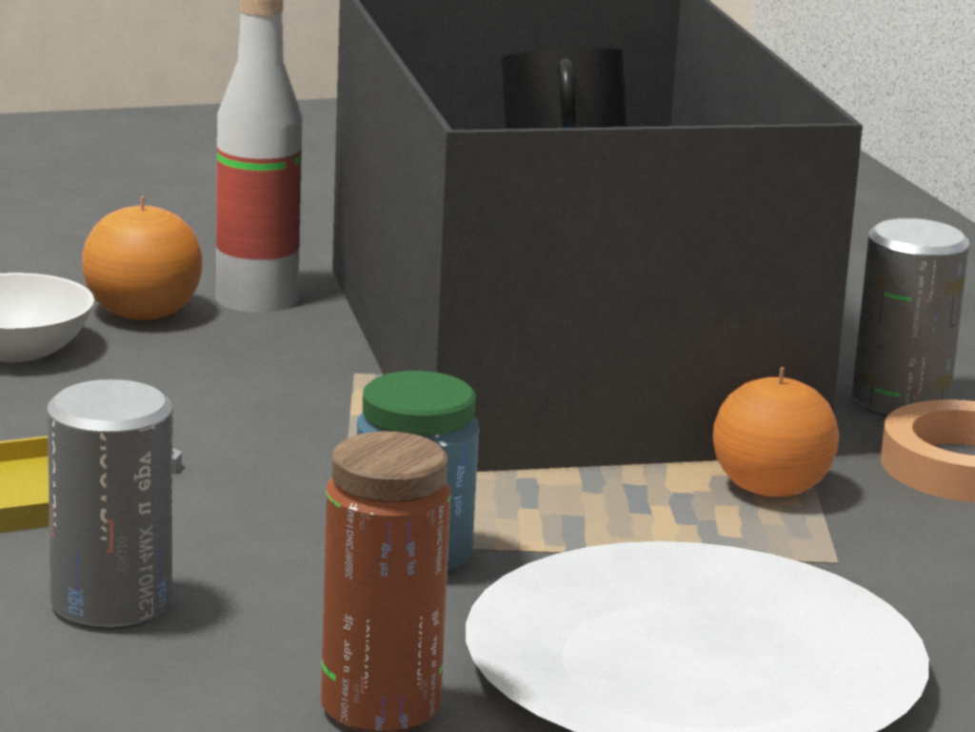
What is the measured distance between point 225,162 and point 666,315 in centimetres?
39.1

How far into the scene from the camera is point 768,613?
4.757 feet

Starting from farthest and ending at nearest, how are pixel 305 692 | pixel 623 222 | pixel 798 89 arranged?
1. pixel 798 89
2. pixel 623 222
3. pixel 305 692

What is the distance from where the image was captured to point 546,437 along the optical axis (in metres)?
1.625

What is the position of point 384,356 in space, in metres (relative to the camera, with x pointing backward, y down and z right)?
(-1.763, -0.006, -0.070)

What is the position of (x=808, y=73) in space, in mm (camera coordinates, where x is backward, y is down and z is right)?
(-2418, -271, 298)

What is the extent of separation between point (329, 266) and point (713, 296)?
0.442 metres

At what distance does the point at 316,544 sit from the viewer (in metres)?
1.518

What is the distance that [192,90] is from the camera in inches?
182.78

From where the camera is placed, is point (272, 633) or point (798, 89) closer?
point (272, 633)

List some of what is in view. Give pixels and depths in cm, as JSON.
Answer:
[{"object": "jar", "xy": [385, 581], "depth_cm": 127.7}, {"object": "plate", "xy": [694, 642], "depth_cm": 141.6}]

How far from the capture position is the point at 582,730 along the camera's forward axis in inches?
50.91

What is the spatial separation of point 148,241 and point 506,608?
1.655ft

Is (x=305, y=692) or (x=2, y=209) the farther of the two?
(x=2, y=209)

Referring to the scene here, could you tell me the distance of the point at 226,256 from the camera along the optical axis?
1865 mm

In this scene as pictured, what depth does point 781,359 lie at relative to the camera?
1641 millimetres

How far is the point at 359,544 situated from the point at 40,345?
0.531 meters

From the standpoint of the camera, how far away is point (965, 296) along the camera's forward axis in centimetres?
197.5
